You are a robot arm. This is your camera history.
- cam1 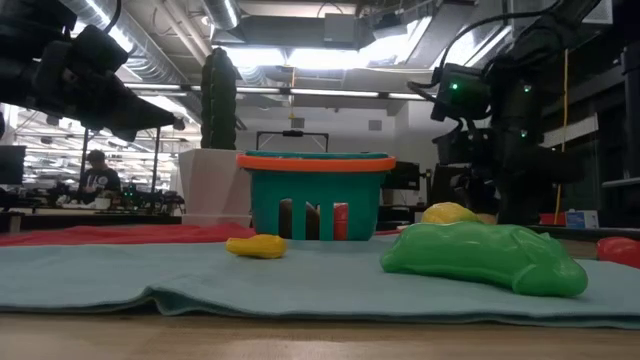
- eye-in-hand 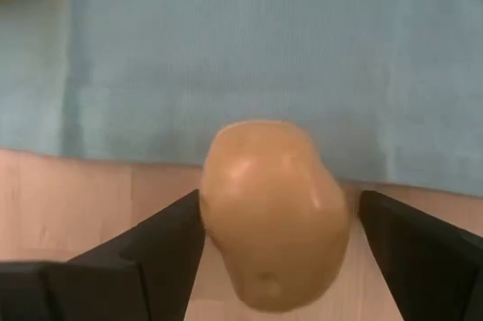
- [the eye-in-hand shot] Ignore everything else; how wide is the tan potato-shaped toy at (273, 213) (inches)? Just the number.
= 1.7
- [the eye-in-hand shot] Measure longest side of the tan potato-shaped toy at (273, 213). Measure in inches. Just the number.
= 2.5
